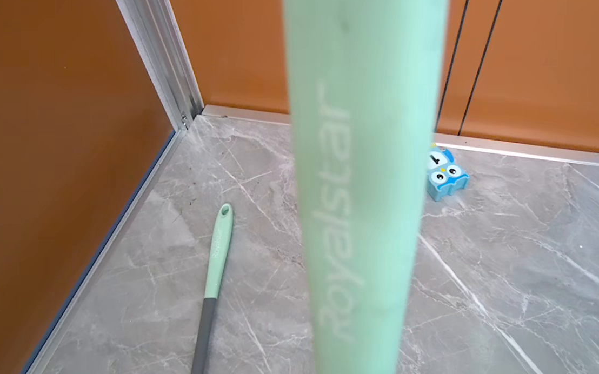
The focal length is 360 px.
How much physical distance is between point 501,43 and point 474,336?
0.31m

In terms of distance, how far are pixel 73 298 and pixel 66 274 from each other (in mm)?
36

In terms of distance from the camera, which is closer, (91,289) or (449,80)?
(91,289)

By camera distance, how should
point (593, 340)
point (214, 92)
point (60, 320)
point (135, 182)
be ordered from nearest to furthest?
point (593, 340)
point (60, 320)
point (135, 182)
point (214, 92)

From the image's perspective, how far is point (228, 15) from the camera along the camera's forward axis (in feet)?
1.55

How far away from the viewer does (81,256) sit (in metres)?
0.45

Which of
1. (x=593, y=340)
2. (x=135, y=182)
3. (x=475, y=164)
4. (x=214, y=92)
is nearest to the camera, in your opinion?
(x=593, y=340)

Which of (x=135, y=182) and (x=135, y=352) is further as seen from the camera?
(x=135, y=182)

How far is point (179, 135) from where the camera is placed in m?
0.53

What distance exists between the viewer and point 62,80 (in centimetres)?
40.4

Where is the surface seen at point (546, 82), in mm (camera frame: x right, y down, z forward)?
(310, -122, 413)

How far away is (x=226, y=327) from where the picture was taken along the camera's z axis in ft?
1.17

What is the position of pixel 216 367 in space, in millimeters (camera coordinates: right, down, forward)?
(-71, 150, 335)

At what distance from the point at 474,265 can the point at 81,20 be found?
18.58 inches

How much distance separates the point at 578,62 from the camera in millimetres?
385

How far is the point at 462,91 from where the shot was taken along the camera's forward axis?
0.46 metres

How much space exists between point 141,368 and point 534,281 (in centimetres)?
38.5

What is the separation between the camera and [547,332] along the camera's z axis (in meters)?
0.31

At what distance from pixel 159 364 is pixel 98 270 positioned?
0.13m

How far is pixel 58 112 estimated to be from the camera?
1.321ft

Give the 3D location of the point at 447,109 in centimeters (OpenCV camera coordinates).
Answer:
(20.8, -10.1, 48.2)

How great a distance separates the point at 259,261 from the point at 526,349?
274mm

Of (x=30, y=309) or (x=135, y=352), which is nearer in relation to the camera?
(x=135, y=352)
